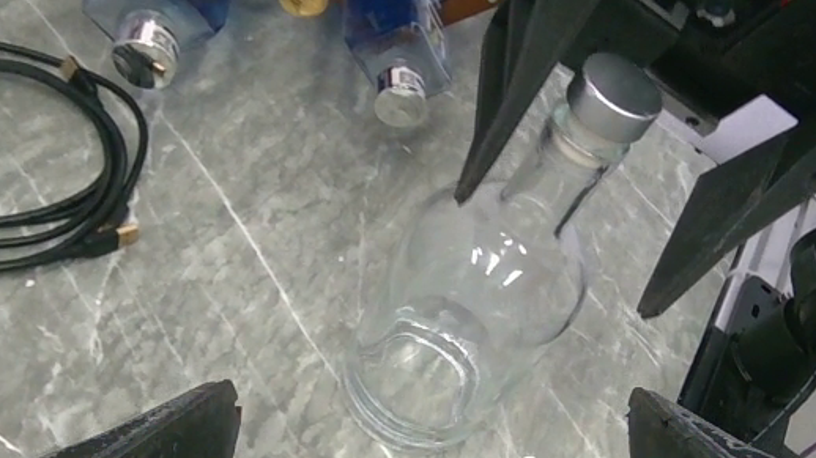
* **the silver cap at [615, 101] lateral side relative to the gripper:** Right
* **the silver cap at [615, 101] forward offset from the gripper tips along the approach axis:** 12.3 centimeters
